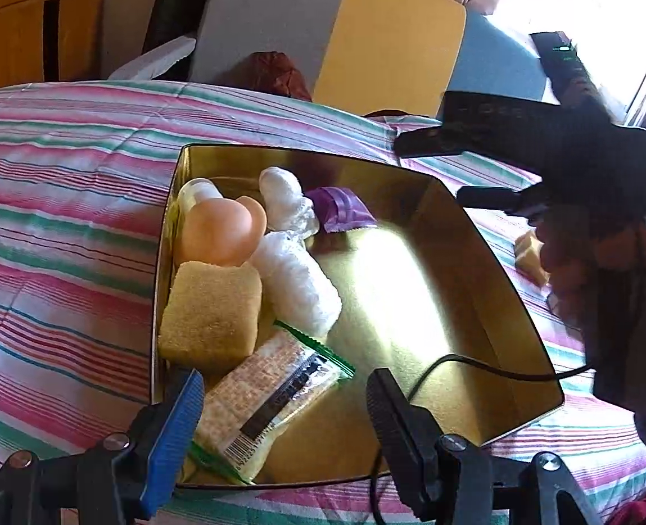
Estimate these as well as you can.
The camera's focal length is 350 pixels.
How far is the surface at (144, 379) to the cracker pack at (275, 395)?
3.3 inches.
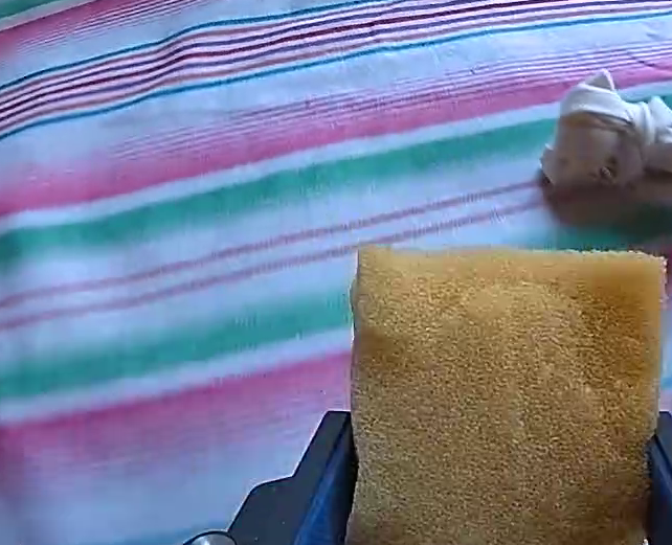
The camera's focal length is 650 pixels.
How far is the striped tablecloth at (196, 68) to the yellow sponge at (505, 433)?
7.3 inches.
